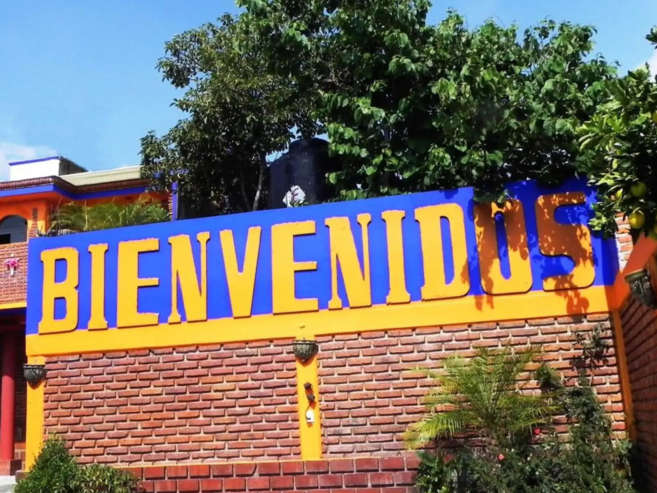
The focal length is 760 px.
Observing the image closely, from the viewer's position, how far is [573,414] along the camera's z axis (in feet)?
21.8

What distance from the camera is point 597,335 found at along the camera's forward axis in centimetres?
683

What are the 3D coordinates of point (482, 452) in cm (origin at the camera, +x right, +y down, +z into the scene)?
(130, 176, 662)

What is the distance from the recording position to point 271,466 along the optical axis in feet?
23.3

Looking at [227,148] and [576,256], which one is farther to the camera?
[227,148]

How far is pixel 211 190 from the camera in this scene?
482 inches

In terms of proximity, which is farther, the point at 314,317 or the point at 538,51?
the point at 538,51

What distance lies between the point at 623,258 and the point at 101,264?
5238 millimetres

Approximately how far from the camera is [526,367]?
6.85 metres

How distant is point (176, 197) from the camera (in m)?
11.9

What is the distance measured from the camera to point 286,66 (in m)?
10.1

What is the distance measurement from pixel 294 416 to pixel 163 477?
56.4 inches

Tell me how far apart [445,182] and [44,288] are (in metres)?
4.58

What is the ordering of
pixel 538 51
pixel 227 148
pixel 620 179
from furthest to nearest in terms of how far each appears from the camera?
pixel 227 148 → pixel 538 51 → pixel 620 179

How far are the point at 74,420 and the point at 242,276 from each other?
2356 mm

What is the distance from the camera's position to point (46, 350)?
26.5ft

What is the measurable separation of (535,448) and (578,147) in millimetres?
2468

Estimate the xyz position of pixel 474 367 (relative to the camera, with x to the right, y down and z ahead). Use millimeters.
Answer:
(1231, 1022, 6542)

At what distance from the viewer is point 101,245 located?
8.20m

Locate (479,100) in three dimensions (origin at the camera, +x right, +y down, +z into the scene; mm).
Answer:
(1502, -1466, 7683)

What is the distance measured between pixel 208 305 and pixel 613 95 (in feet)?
15.9

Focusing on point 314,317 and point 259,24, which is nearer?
point 314,317

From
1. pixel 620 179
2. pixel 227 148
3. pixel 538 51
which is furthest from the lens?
pixel 227 148
